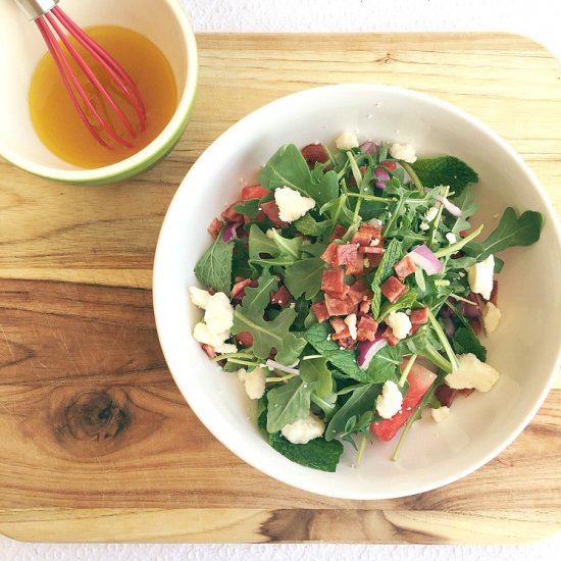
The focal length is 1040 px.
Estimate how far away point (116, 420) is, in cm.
56.6
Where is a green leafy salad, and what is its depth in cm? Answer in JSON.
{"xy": [353, 293], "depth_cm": 50.3}
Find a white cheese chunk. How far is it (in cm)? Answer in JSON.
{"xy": [472, 374], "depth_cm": 53.4}
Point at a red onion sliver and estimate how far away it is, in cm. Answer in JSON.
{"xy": [425, 260], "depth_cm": 50.8}
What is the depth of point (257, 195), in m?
0.543
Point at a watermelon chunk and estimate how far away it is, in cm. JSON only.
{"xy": [408, 404], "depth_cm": 53.6}
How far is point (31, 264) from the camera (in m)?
0.572
